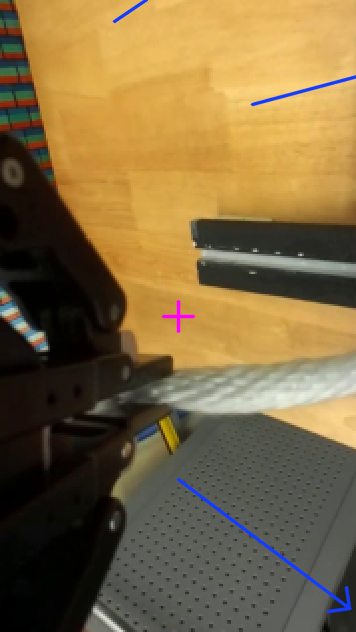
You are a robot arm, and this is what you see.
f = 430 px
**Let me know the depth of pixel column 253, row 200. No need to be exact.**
roughly 44 centimetres

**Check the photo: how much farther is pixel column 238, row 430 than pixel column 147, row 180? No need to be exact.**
roughly 79 centimetres

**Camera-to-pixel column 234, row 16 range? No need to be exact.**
roughly 37 centimetres

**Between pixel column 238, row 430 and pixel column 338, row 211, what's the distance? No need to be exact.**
roughly 102 centimetres

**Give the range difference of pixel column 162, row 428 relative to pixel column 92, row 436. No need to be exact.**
roughly 113 centimetres

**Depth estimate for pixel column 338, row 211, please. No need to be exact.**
roughly 39 centimetres

